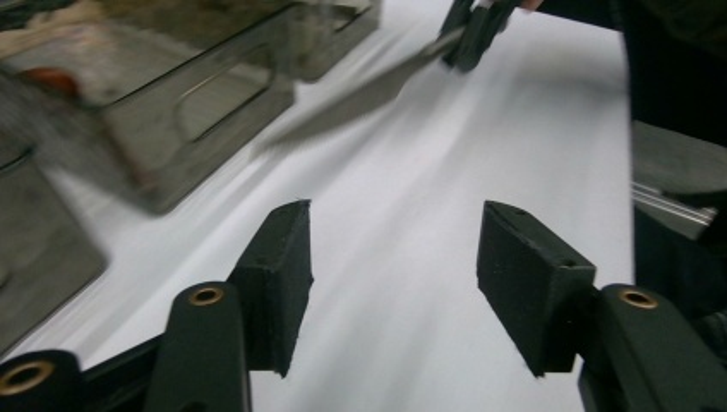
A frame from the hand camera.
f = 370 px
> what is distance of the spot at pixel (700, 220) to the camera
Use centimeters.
Maybe 120.7 centimeters.
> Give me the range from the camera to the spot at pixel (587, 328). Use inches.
It's about 2.8 inches away.
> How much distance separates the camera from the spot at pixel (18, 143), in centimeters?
Its depth is about 14.5 centimeters.
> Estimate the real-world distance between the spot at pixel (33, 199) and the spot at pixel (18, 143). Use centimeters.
About 2.3 centimeters, straight-line.
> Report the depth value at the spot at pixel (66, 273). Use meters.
Its depth is about 0.175 meters.
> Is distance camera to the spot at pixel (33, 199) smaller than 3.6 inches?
nope
